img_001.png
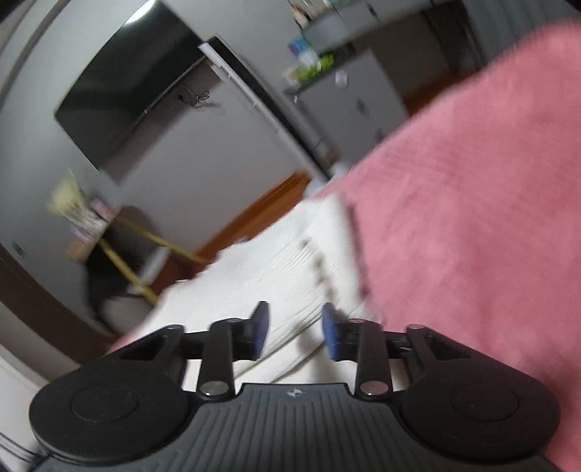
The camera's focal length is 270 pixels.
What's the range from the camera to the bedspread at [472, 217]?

roughly 159 millimeters

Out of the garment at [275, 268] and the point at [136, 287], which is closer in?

the garment at [275, 268]

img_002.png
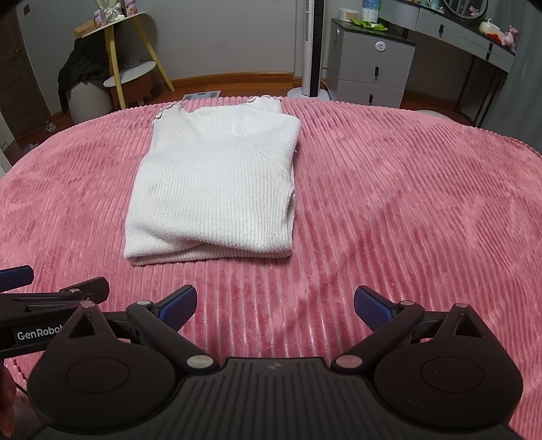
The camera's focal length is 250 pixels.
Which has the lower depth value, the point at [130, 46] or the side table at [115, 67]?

the side table at [115, 67]

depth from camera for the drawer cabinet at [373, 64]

roughly 1058 millimeters

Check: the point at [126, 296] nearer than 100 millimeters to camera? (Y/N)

N

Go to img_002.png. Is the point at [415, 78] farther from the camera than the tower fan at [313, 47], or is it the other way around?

the point at [415, 78]

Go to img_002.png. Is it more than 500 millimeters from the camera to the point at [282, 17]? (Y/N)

Y

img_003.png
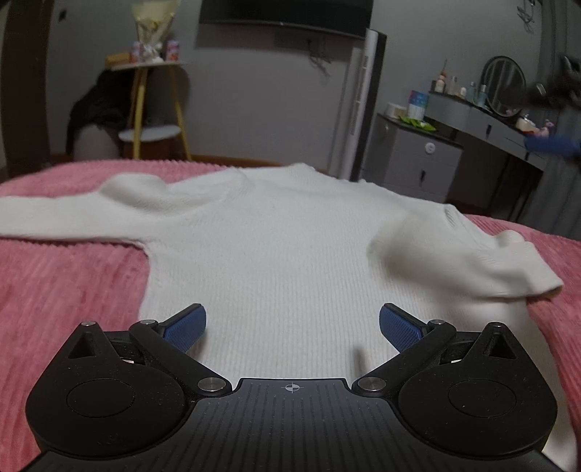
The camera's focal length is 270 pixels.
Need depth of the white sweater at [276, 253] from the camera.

roughly 248 millimeters

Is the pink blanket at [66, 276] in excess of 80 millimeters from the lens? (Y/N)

Y

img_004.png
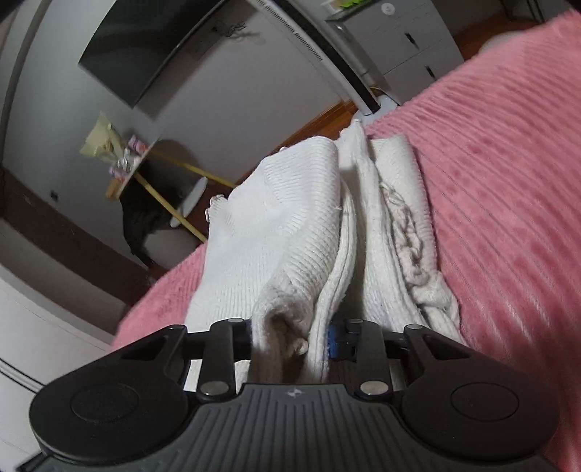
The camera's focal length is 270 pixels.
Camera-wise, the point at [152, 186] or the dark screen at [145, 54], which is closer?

the dark screen at [145, 54]

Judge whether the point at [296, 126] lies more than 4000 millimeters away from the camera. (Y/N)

N

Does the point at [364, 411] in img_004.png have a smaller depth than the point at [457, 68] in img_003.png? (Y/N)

Y

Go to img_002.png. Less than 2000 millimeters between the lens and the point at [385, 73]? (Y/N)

Y

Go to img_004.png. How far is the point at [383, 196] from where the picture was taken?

roughly 169 millimeters

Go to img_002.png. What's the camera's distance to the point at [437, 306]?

roughly 220 millimeters

